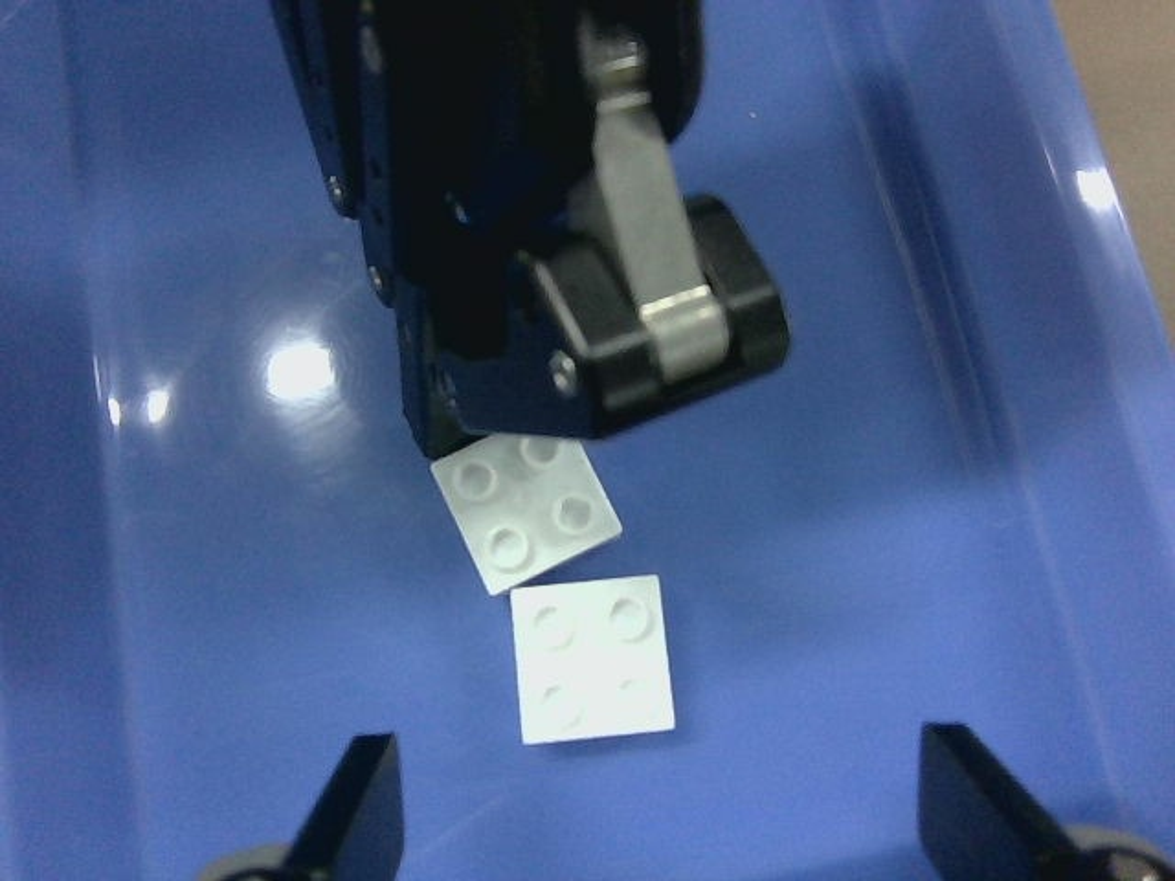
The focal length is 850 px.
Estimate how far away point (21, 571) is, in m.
0.183
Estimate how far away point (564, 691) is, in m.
0.176
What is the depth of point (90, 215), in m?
0.215
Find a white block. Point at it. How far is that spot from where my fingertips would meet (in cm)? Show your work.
Where the fingertips would meet: pixel (654, 747), depth ≈ 16.0 cm
White block: pixel (590, 637), depth ≈ 17.8 cm
Forward = object depth − fingertip depth = 17.8 − 16.0 = 1.8 cm
Right of the fingertips ≈ -1.2 cm
Down from the fingertips ≈ -1.7 cm
Total distance = √(forward² + right² + down²) = √(1.8² + (-1.2)² + (-1.7)²) = 2.8 cm
